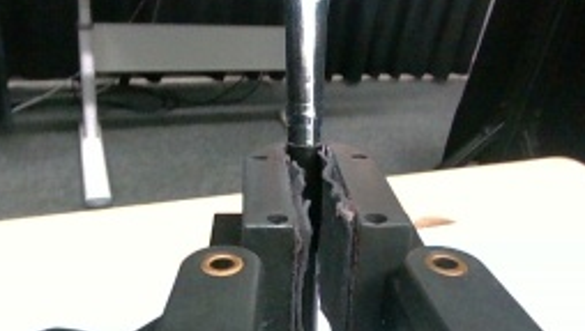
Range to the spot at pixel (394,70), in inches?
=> Around 99.4 inches
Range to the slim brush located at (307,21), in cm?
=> Around 9.9 centimeters
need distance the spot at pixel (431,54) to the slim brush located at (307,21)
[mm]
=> Around 2611 millimeters
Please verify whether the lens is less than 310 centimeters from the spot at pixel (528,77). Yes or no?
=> Yes
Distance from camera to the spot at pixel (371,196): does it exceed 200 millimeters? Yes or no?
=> No
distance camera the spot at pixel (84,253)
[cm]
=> Around 31.4 centimeters
